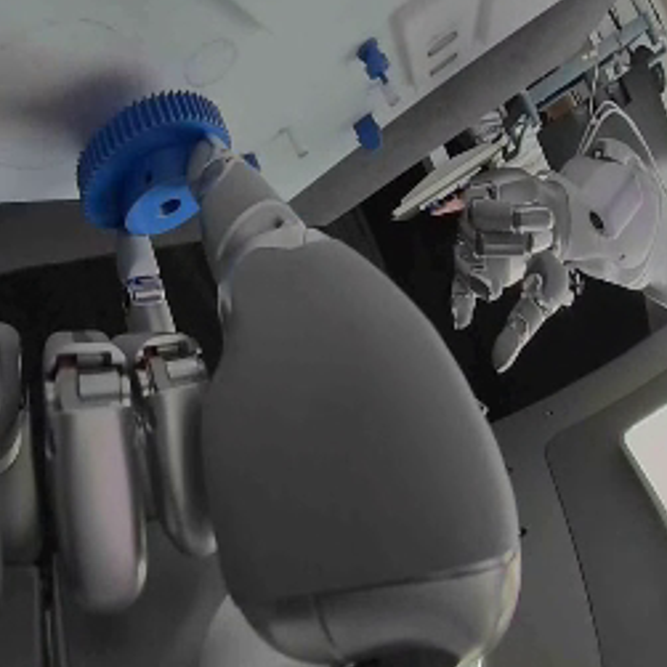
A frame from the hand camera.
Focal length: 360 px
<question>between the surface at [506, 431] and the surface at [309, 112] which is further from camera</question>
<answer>Of the surface at [506, 431] and the surface at [309, 112], the one sitting further away is the surface at [506, 431].</answer>
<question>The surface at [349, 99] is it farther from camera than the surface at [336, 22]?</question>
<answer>Yes</answer>
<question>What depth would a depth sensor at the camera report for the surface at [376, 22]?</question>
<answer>The surface at [376, 22] appears at a camera distance of 0.161 metres.</answer>
